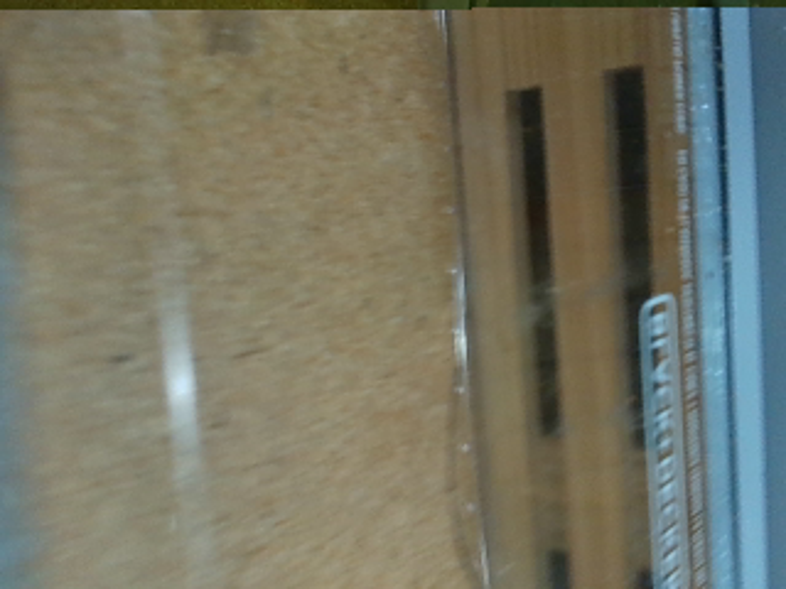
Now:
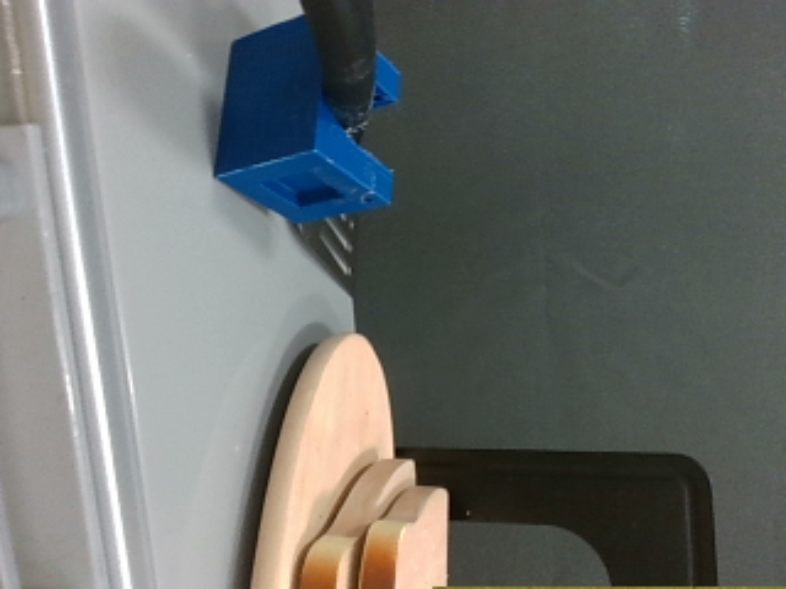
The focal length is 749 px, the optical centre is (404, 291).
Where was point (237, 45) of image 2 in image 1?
out of view
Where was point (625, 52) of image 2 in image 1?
out of view
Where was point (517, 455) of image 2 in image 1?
out of view
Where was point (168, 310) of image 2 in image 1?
out of view
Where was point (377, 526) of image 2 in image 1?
out of view
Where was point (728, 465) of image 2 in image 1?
out of view
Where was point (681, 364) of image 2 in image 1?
out of view
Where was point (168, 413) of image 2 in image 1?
out of view
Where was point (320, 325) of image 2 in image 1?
out of view
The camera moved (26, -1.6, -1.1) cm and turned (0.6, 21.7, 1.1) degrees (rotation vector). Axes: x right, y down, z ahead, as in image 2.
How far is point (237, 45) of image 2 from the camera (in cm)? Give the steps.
Same point in image 1: out of view, so can't triangulate
Depth by eye ≈ 24.5 cm
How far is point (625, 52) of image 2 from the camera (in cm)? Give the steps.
Same point in image 1: out of view, so can't triangulate
Depth by eye ≈ 44.8 cm
